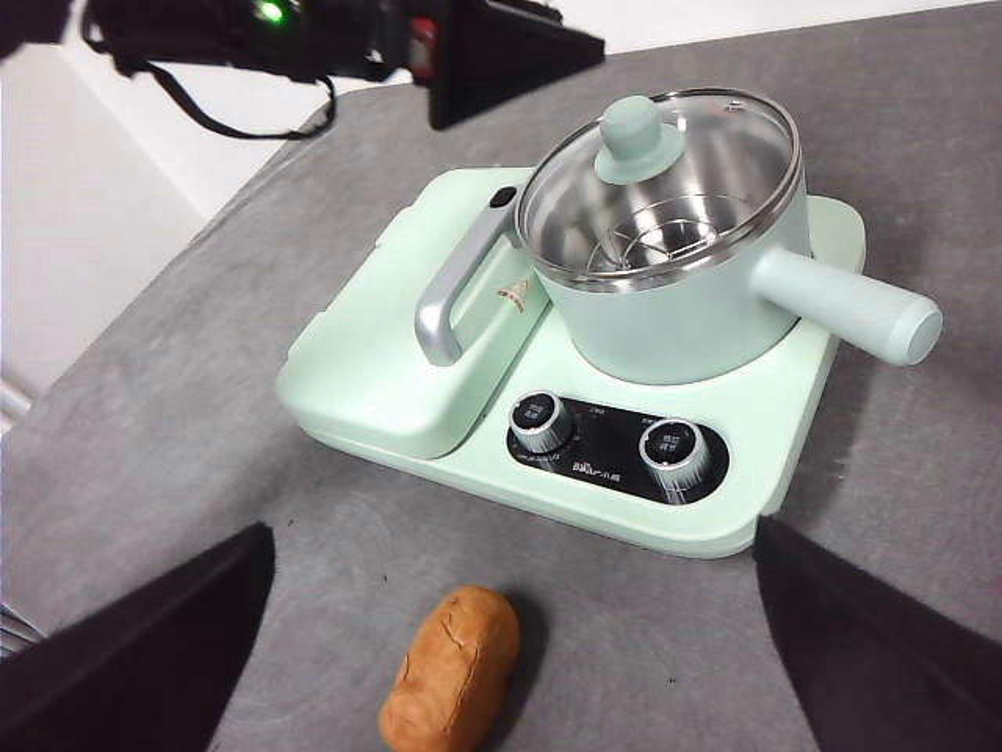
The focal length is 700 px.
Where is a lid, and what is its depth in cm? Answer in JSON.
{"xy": [648, 196], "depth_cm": 37.8}
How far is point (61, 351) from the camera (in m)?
1.491
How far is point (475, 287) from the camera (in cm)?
46.1
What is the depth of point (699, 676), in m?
0.355
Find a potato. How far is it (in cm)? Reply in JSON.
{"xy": [443, 704], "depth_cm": 35.1}
